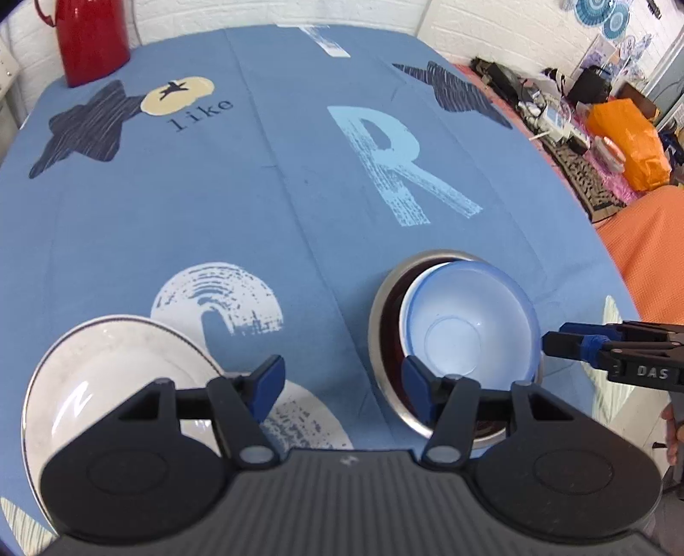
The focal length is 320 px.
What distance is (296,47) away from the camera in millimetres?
448

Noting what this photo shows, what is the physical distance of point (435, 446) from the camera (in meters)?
0.062

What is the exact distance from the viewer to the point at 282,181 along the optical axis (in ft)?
0.954

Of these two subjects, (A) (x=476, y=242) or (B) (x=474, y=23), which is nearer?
(A) (x=476, y=242)

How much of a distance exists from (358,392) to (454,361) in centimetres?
7.5

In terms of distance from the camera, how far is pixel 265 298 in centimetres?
23.6

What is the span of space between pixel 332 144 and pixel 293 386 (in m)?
0.257

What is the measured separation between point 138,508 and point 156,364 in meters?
0.160

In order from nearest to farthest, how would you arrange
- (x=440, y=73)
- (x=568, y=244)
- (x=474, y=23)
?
(x=568, y=244) < (x=440, y=73) < (x=474, y=23)

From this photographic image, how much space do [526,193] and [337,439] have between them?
388 mm

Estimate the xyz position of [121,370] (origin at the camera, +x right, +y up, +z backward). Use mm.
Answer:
(-153, -57, -164)

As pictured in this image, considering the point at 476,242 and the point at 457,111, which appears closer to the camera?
the point at 476,242

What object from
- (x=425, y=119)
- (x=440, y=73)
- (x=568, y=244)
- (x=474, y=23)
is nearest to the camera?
(x=568, y=244)

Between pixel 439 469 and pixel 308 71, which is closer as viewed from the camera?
pixel 439 469

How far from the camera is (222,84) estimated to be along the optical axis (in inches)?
13.94

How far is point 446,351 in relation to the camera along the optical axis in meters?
0.229

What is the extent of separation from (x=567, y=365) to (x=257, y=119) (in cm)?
44.3

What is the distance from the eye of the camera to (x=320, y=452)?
2.36 inches

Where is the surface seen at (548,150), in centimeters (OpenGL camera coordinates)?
(50.4, 34.4, -65.8)

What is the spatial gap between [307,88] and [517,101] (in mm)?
675

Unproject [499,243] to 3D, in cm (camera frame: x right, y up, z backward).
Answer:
(16.1, 4.4, -32.3)

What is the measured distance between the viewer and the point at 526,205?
1.215ft

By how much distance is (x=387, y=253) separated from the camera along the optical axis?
0.281 meters
